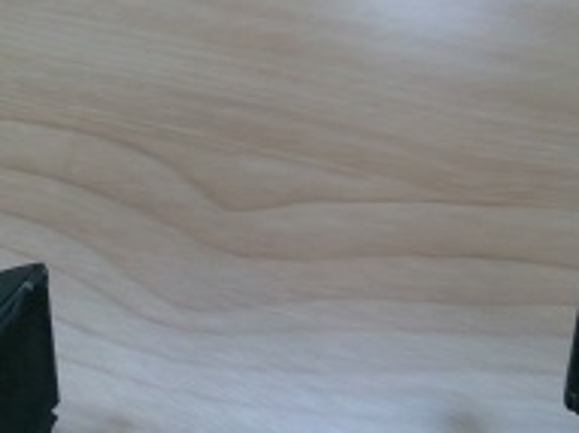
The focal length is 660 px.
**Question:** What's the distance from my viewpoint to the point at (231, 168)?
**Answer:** 14.9 cm

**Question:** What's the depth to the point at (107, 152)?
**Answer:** 15.0 cm

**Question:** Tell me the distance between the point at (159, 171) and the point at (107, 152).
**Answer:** 1.3 cm

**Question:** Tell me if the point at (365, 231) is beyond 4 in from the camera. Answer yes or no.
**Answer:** Yes

